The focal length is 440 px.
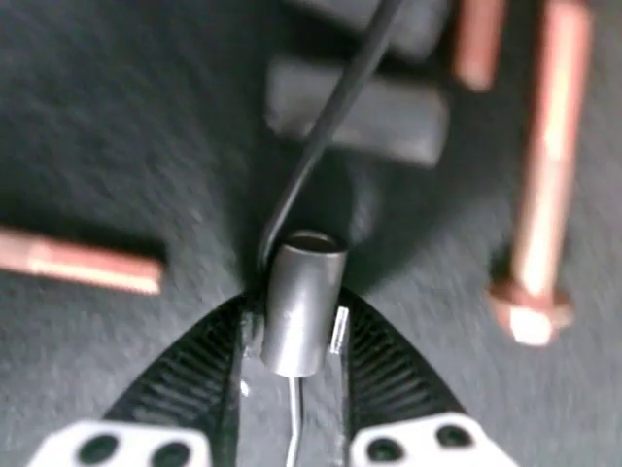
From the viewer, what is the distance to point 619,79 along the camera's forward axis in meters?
0.123

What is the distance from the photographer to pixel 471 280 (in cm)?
14.9

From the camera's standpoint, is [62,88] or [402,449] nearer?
[402,449]

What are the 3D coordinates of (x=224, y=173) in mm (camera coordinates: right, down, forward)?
(-24, -15, 128)

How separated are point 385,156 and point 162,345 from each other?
9.7 centimetres

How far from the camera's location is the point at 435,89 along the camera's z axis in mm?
121

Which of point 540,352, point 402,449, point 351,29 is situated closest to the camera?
point 402,449

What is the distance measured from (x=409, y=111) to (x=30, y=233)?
0.374 feet

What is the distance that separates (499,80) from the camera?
0.401ft

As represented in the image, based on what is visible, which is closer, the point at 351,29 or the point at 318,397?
the point at 351,29

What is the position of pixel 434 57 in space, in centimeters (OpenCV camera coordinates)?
(3.5, -4.5, 11.9)

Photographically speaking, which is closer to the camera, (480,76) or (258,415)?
(480,76)

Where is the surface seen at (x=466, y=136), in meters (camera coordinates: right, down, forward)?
(0.047, -0.026, 0.128)

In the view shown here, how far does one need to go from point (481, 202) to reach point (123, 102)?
0.352 feet

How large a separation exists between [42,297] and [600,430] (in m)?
0.221

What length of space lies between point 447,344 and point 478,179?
0.063 m

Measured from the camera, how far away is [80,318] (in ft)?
0.473

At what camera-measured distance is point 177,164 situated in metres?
0.126

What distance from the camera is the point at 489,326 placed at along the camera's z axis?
15.8 cm

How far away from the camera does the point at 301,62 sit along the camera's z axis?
11.6cm

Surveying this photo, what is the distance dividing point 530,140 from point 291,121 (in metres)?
0.070

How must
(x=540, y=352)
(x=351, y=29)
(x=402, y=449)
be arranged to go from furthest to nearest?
(x=540, y=352) > (x=351, y=29) > (x=402, y=449)

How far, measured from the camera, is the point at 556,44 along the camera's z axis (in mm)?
114
